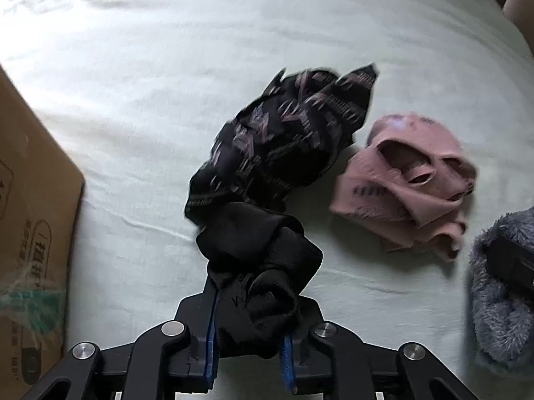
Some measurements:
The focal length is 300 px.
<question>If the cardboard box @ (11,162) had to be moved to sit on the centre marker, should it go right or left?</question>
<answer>right</answer>
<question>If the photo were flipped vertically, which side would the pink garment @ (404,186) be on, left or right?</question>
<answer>right</answer>
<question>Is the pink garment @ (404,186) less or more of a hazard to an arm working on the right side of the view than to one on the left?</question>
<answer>more</answer>
